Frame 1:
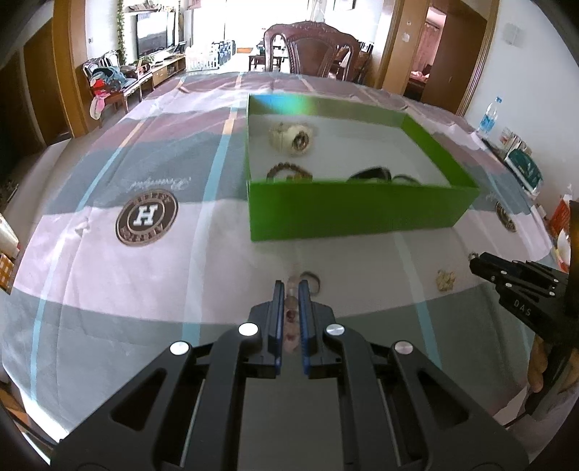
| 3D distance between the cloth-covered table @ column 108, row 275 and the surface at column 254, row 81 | 61.7 cm |
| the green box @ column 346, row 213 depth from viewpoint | 19.4 cm |
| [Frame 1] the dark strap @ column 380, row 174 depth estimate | 26.1 cm |
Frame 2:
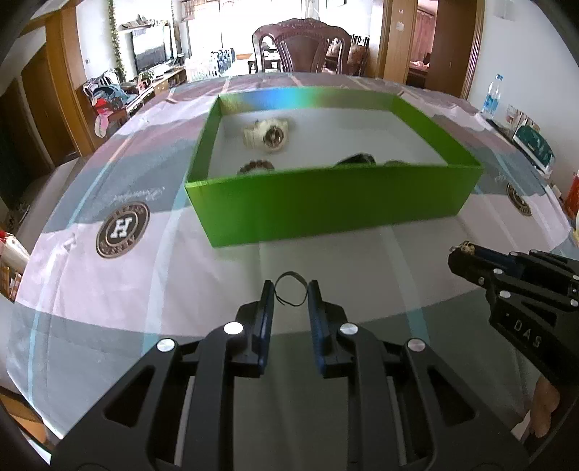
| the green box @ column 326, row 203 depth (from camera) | 16.5 cm |
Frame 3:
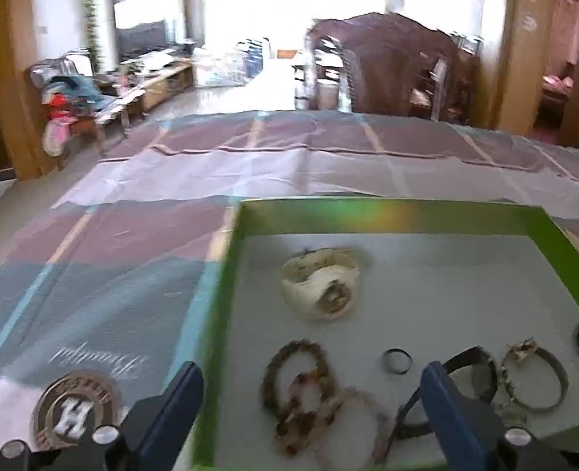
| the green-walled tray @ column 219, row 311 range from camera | 19.3 cm |
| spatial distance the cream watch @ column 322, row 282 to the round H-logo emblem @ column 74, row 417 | 21.0 cm |
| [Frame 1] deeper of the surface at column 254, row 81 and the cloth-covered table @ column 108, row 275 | The surface at column 254, row 81 |
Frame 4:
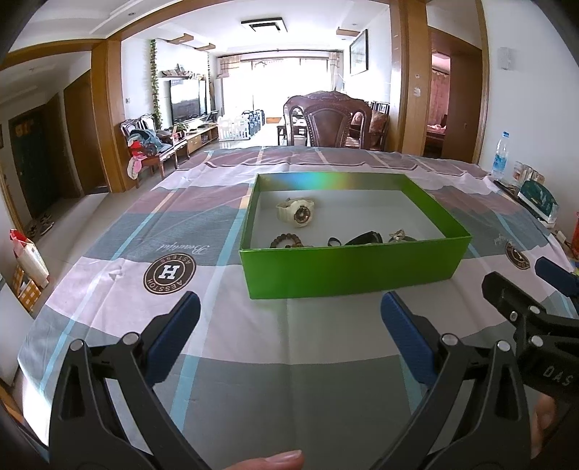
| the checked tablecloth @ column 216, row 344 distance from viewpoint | 19.3 cm |
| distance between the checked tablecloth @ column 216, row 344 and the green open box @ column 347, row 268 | 15.3 cm |
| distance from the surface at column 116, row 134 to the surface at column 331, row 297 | 335.4 cm |
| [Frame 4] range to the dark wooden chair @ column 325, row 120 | 101.8 cm |
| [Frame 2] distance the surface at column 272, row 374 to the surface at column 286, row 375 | 0.9 cm |
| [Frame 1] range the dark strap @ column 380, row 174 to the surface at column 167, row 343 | 29.2 cm |
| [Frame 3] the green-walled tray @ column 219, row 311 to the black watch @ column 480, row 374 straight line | 17.3 cm |
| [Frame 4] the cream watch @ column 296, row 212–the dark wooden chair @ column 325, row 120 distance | 86.6 cm |
